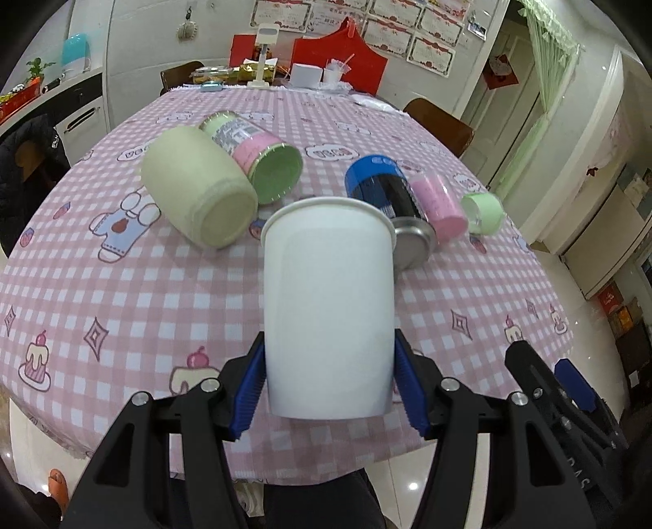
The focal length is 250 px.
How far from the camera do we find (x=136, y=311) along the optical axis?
142 mm

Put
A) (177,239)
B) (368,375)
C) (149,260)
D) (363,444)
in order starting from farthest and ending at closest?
(177,239) > (149,260) > (363,444) > (368,375)

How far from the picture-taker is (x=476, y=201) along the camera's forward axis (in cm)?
28.0

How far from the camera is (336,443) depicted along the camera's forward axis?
4.95 inches

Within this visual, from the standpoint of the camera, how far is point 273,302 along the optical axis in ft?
0.340

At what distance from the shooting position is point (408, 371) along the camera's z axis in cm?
8.8

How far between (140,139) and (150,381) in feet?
1.309

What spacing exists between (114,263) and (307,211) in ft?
0.601

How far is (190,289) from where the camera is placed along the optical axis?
0.167 metres

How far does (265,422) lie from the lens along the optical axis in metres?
0.125

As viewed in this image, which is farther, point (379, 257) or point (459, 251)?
point (459, 251)

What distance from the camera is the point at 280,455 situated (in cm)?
11.4

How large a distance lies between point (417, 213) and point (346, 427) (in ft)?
0.518

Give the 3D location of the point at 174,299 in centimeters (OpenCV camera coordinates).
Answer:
(-11.1, 2.0, 15.8)

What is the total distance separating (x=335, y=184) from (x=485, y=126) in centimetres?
228.7

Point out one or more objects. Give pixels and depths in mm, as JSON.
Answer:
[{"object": "white paper cup", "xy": [329, 301], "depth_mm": 94}, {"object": "pink checked table", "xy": [163, 309], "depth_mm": 151}, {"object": "green-and-pink can", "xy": [257, 157], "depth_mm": 193}, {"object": "cream cylinder", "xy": [200, 191], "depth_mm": 146}]

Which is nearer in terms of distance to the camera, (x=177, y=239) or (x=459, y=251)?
(x=177, y=239)

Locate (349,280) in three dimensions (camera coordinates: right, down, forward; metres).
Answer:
(0.008, 0.003, 0.097)
